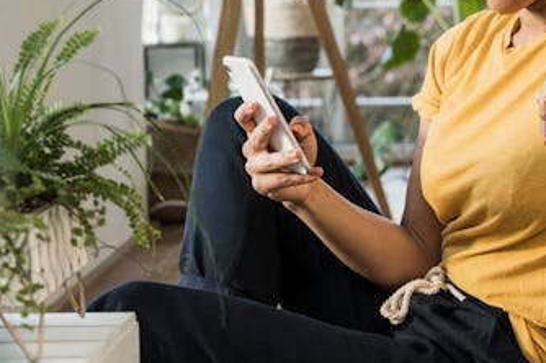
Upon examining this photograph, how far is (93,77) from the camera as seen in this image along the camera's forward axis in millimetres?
4172

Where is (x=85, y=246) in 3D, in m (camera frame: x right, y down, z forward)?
(-0.18, 0.06, 1.61)

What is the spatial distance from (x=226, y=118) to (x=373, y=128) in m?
4.20

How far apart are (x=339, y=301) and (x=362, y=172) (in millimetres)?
3606

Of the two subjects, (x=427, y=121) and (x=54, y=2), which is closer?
(x=427, y=121)

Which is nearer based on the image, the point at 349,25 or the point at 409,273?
the point at 409,273

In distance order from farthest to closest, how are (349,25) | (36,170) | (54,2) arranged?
1. (349,25)
2. (54,2)
3. (36,170)

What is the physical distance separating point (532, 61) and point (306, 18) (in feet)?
10.8

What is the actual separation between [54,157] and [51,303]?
73.2 inches

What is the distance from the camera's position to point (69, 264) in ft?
5.30

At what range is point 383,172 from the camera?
6049mm

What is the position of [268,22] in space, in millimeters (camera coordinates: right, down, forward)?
(-13, -506, 5352)

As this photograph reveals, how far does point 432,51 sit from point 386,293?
0.35m

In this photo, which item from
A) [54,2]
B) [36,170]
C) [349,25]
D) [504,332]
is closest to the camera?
[36,170]

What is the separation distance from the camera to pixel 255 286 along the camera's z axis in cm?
212

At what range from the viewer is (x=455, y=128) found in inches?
81.6

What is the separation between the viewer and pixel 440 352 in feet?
6.44

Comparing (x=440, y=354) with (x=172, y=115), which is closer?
(x=440, y=354)

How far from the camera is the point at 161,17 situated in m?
5.56

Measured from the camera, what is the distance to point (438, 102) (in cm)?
220

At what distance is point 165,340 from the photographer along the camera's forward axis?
1.92 m

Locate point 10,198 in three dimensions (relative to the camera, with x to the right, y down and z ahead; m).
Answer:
(-0.24, 0.02, 1.57)

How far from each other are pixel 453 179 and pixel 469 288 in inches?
5.2
